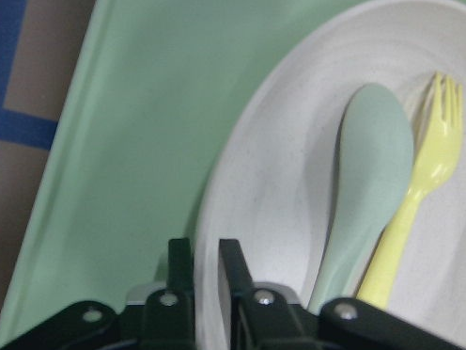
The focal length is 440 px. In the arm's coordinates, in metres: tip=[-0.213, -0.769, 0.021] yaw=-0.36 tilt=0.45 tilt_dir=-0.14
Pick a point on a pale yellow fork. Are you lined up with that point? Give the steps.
Pale yellow fork: at (437, 157)
Going straight down, the gripper lands at: (206, 270)
Gap right in the image: about 0.108 m
Gap up in the image: about 0.035 m
Image right, in the arm's axes = (cos(yaw), sin(yaw)) = (cos(-0.36), sin(-0.36)) = (0.936, -0.352)
Image up, in the arm's axes = (-sin(yaw), cos(yaw)) = (0.352, 0.936)
Move = gap right * image right + gap up * image up = 0.108 * (0.936, -0.352) + 0.035 * (0.352, 0.936) = (0.113, -0.005) m
Target = tip + move = (-0.213, -0.769) + (0.113, -0.005) = (-0.100, -0.774) m
Distance to move = sqrt(0.113^2 + (-0.005)^2) = 0.113 m
Lined up (within 0.02 m)? 0.113 >= 0.02, so no
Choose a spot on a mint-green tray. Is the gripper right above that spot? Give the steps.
Mint-green tray: at (195, 18)
Going straight down, the gripper lands at: (206, 270)
Gap right in the image: about 0.001 m
Gap up in the image: about 0.090 m
Image right, in the arm's axes = (cos(yaw), sin(yaw)) = (cos(-0.36), sin(-0.36)) = (0.936, -0.352)
Image up, in the arm's axes = (-sin(yaw), cos(yaw)) = (0.352, 0.936)
Move = gap right * image right + gap up * image up = 0.001 * (0.936, -0.352) + 0.090 * (0.352, 0.936) = (0.033, 0.084) m
Target = tip + move = (-0.213, -0.769) + (0.033, 0.084) = (-0.180, -0.685) m
Distance to move = sqrt(0.033^2 + 0.084^2) = 0.090 m
Lined up (within 0.02 m)? 0.090 >= 0.02, so no
